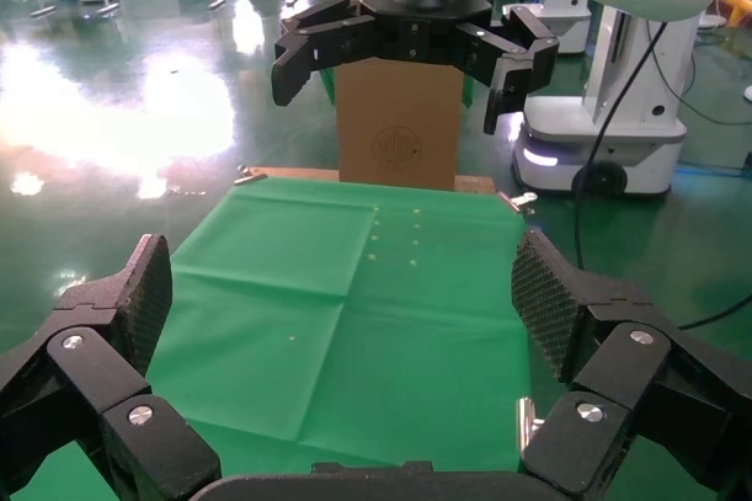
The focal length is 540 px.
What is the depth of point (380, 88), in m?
1.367
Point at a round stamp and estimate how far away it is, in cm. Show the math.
Pixel: (396, 148)
Edge pixels: (372, 147), (421, 147)
Size in pixels = 421 - 372 = 49 px
Physical size ≈ 13.2 cm
Depth = focal length · physical size / size in pixels = 540 · 13.2 / 49 = 145.5 cm
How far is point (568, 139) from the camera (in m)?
1.815
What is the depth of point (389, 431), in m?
0.591
